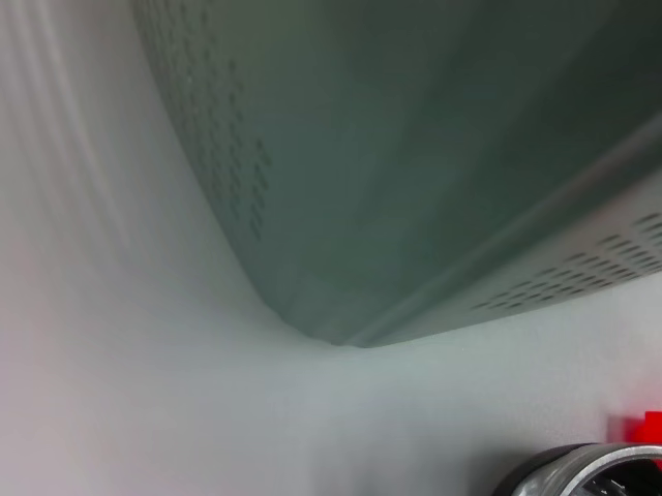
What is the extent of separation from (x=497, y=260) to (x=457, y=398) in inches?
4.54

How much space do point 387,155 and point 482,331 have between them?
147mm

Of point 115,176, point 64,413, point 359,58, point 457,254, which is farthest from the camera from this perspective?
point 115,176

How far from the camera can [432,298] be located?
13.1cm

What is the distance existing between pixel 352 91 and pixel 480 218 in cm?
2.6

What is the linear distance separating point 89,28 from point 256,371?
0.136m

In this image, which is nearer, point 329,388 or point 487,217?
point 487,217

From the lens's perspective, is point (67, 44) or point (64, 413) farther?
point (67, 44)

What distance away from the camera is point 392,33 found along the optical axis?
70 mm

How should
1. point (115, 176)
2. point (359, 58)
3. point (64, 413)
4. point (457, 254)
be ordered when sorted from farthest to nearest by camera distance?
point (115, 176) > point (64, 413) > point (457, 254) > point (359, 58)

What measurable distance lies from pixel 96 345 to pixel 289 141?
0.118 meters

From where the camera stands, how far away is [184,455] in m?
0.190

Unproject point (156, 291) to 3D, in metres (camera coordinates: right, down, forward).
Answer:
(-0.054, 0.013, 0.203)

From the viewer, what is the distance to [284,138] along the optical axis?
4.28 inches

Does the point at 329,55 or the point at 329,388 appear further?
the point at 329,388

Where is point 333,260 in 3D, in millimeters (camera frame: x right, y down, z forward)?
(2, 2, 132)

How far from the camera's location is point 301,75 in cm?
9.1

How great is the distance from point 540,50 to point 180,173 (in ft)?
0.565

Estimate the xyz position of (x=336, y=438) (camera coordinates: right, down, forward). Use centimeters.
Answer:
(0.4, 5.9, 20.0)

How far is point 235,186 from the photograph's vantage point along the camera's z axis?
0.495ft

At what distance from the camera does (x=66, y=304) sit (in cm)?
19.7

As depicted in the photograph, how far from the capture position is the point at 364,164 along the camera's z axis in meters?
0.094

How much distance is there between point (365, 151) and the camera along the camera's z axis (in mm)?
91
